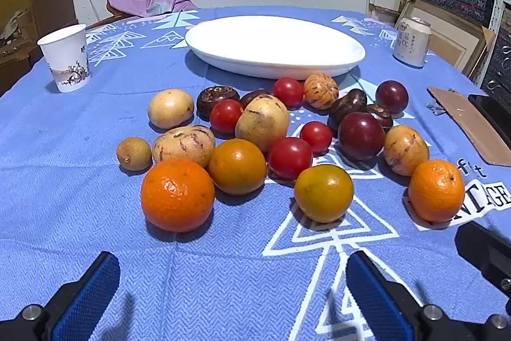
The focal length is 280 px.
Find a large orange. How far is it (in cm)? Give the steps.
Location: (177, 188)
Edge pixels: (140, 195), (214, 195)
Size in pixels = 214 - 140 = 74 px
Real size ~ 4.3 cm
Distance = focal length * real size / size in pixels = 280 * 4.3 / 74 = 16.3 cm
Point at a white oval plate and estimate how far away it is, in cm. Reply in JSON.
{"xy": [264, 46], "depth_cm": 39.2}
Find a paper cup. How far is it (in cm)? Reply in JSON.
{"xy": [62, 46], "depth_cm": 27.8}
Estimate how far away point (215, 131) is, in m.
0.247
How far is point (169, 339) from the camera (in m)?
0.120
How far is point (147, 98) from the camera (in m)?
0.293
